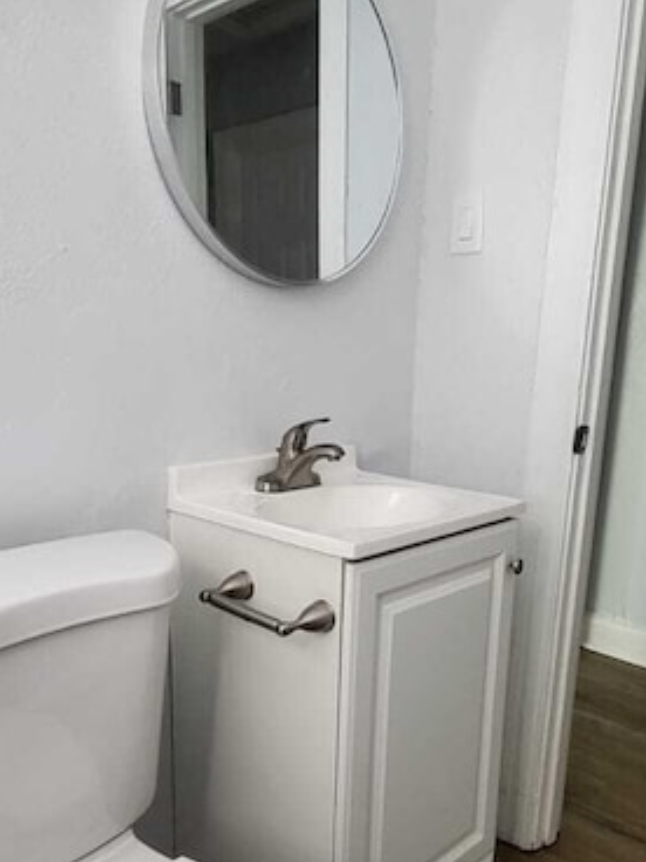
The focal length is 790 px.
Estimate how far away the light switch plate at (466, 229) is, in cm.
154.6
